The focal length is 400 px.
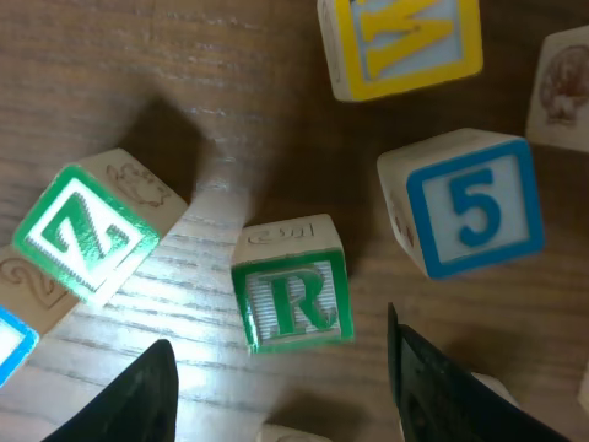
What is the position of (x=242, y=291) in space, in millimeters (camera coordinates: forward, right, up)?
(104, -14, -19)

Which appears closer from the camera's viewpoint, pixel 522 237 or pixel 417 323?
pixel 522 237

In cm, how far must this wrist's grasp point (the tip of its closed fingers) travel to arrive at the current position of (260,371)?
5.7

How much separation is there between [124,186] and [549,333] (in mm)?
150

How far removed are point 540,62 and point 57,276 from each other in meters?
0.15

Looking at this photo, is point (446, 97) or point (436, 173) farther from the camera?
point (446, 97)

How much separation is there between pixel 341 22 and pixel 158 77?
0.06 m

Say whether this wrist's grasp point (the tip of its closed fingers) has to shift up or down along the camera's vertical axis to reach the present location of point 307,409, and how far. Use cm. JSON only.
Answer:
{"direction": "down", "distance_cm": 3.8}

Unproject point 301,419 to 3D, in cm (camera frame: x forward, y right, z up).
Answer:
(15.4, 0.2, -7.7)

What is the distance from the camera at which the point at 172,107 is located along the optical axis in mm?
119

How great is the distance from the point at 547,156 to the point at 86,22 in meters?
0.14

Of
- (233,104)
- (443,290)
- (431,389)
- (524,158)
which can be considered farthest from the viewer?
(443,290)

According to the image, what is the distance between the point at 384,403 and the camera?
15.3 centimetres

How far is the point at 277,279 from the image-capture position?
104mm

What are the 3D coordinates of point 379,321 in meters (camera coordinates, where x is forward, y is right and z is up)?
(0.142, 0.030, -0.035)

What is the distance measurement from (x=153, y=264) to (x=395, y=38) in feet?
0.33

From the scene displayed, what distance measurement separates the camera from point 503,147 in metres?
0.10

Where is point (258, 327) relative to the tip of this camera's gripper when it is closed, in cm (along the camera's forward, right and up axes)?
(1.2, -0.4, 0.6)

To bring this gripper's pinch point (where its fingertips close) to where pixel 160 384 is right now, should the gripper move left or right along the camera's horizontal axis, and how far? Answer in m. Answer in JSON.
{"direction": "left", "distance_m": 0.022}

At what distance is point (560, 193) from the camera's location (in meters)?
0.13

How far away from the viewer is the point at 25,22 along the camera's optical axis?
11.0 cm

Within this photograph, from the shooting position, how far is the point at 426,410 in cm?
7.7

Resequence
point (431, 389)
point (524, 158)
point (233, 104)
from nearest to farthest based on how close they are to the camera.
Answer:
point (431, 389) → point (524, 158) → point (233, 104)

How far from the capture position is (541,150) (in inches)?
4.99

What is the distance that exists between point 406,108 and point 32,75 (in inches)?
4.47

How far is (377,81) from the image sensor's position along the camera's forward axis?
9.1cm

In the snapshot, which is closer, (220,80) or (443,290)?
(220,80)
